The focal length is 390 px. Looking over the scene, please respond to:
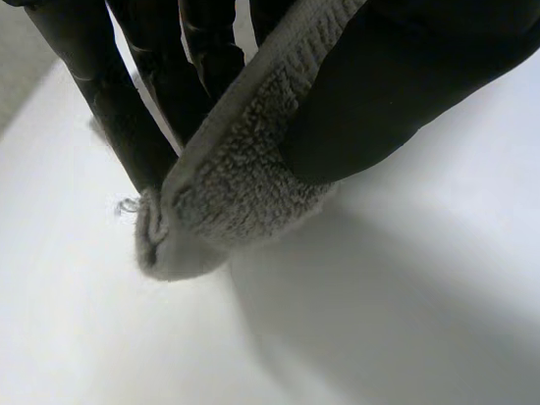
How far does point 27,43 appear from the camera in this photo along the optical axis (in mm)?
596

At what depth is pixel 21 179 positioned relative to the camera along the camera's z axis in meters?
0.507

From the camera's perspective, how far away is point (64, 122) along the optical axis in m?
0.516

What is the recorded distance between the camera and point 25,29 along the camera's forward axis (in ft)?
1.932

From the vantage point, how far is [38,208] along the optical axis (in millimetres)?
452

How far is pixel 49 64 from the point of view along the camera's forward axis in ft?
2.053

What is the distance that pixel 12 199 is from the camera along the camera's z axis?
0.497m

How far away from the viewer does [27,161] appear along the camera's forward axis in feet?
1.711
